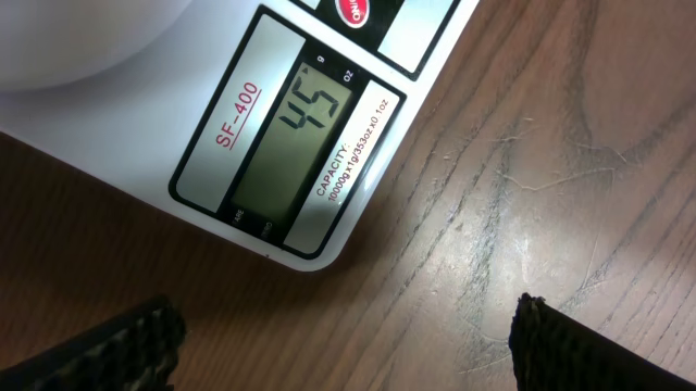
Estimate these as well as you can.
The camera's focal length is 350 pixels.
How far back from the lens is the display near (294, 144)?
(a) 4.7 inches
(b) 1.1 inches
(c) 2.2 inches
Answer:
a
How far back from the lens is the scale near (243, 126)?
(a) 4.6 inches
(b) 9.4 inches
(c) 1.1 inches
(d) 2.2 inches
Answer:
a
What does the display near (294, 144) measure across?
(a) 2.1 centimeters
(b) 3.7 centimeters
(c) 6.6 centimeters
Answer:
a
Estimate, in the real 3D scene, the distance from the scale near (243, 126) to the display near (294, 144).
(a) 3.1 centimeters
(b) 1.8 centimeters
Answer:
b
